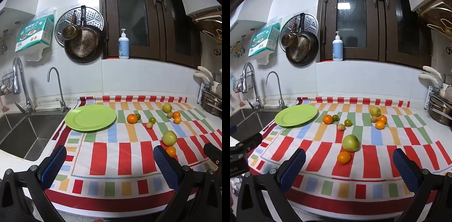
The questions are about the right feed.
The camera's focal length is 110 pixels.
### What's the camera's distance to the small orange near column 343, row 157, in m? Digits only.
0.245

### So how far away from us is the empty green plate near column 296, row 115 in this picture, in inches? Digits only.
19.4

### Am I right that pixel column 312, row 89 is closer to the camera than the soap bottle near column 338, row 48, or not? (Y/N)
N

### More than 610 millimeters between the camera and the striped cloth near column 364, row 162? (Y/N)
N

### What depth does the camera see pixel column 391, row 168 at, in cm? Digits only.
21.9

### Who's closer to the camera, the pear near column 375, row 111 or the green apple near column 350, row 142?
green apple

